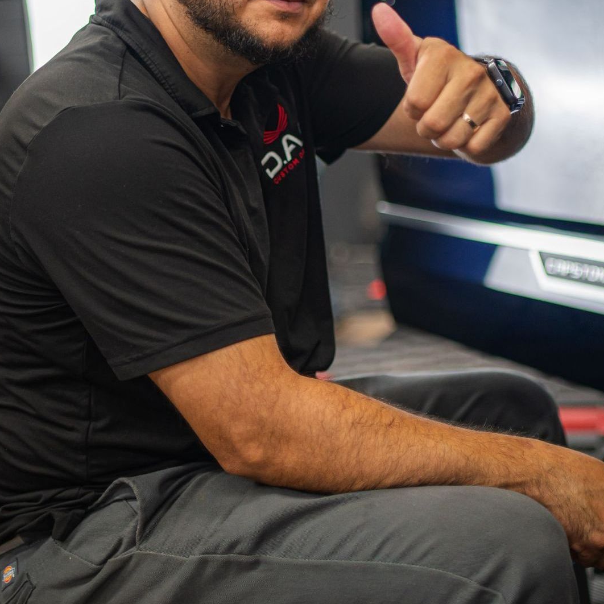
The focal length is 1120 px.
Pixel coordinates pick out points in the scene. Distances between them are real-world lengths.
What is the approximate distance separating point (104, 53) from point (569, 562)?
0.76 m

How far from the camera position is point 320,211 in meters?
1.62

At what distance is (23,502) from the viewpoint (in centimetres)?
129

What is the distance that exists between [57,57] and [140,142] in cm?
21

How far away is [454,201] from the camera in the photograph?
2.08 meters

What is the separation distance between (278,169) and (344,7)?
220 inches

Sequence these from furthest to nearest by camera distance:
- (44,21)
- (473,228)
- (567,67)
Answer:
(44,21)
(473,228)
(567,67)

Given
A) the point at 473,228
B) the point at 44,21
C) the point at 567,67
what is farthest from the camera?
the point at 44,21

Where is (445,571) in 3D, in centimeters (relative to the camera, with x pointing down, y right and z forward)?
(26, 14, 108)

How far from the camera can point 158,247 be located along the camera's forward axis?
116 cm

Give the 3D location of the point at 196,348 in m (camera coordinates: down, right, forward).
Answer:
(0.05, -0.11, 1.14)

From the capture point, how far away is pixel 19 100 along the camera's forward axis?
48.7 inches

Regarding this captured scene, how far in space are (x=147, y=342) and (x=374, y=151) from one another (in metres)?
0.83

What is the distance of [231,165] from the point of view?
1.37m

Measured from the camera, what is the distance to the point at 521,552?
1.08m

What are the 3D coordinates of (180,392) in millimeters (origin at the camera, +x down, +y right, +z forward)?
(94, -127, 1164)

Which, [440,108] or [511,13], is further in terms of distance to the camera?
[511,13]

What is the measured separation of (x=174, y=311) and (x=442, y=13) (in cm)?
108

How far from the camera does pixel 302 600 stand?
3.67 feet

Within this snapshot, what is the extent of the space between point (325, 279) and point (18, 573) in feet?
1.95

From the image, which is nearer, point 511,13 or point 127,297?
point 127,297

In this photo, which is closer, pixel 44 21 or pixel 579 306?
pixel 579 306

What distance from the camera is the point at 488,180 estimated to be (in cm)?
195
